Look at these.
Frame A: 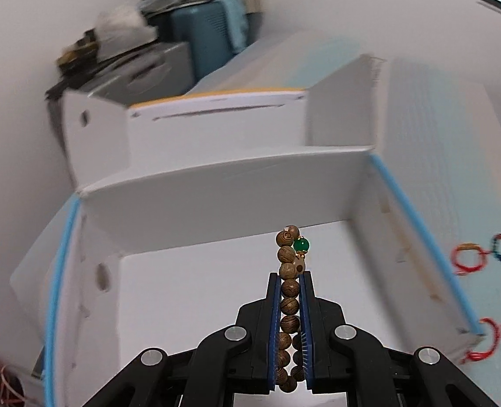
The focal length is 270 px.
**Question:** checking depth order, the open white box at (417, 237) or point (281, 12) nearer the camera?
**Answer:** The open white box at (417, 237).

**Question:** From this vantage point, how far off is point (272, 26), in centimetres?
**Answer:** I'd say 110.2 cm.

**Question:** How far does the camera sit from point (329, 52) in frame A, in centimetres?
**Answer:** 91.6 cm from the camera.

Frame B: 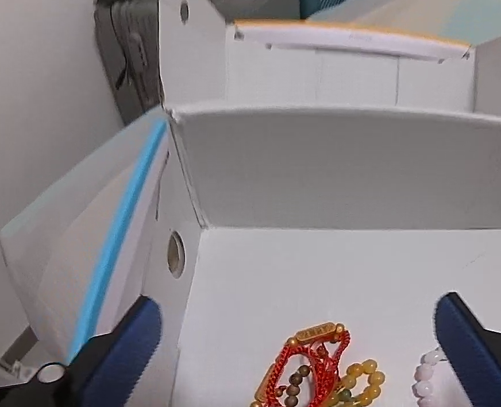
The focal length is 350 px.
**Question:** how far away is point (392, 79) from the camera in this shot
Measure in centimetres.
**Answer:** It's about 41.6 cm away.

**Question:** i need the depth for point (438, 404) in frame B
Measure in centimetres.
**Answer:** Around 18.9 cm.

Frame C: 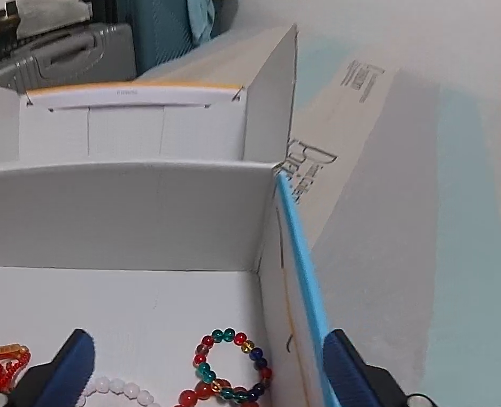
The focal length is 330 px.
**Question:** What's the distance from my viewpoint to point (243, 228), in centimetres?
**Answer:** Its depth is about 27.8 cm.

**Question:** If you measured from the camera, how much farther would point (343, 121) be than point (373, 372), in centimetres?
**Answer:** 57.6 cm farther.

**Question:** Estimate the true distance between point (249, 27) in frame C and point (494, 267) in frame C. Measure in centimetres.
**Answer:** approx 111.3 cm

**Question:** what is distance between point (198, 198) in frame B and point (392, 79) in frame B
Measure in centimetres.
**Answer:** ~30.4 cm

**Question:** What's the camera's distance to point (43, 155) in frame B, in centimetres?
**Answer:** I'd say 72.3 cm.

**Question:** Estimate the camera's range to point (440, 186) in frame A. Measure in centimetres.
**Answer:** Point (440, 186) in frame A sits about 41.2 cm away.

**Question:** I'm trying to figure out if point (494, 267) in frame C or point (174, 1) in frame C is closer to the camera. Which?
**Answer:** point (494, 267) in frame C

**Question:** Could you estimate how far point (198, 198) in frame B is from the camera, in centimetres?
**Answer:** Roughly 29.1 cm from the viewpoint.

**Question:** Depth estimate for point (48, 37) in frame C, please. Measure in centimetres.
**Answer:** Its depth is about 62.1 cm.

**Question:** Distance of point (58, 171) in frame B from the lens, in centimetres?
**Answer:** It's about 76.9 cm away.

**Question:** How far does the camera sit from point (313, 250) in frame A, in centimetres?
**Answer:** Somewhere near 33.3 cm.

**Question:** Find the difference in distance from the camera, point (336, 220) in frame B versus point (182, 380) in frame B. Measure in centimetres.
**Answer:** About 6.6 cm further away.

